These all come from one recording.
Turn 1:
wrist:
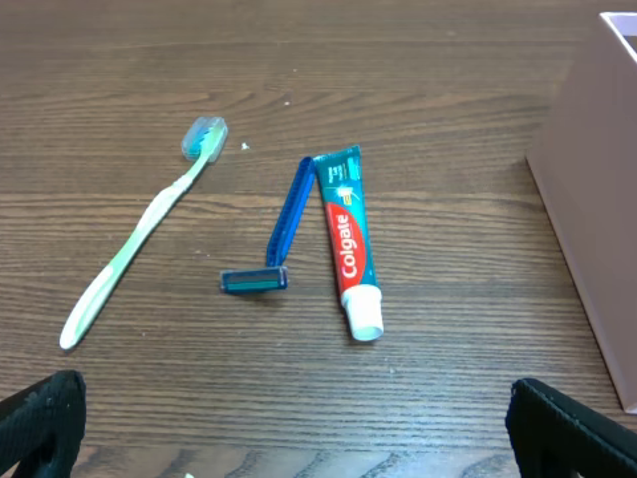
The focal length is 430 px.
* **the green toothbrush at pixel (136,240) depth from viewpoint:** 0.263 metres
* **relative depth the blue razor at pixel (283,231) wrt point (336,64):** -0.134 metres
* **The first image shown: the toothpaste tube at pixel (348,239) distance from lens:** 0.250 metres
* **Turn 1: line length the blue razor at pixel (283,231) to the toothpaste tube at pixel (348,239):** 0.042 metres
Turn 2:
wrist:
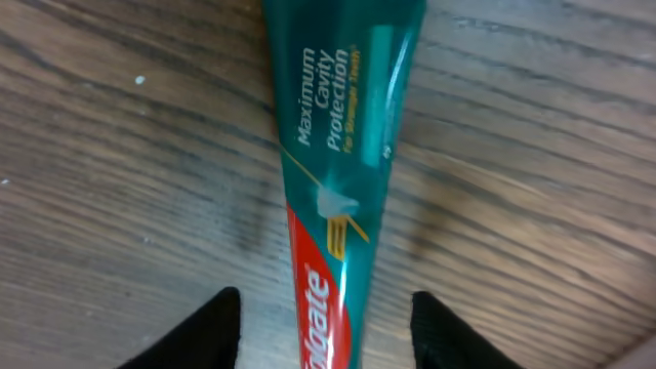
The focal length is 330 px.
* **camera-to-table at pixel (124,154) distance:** 0.091 metres
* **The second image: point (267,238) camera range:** 0.103 metres
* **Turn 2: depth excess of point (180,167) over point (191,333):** 0.026 metres
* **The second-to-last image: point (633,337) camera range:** 0.204 metres
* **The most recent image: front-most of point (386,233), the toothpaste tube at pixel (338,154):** the toothpaste tube at pixel (338,154)
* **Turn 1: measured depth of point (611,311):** 0.220 metres
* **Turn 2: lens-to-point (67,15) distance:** 0.074 metres
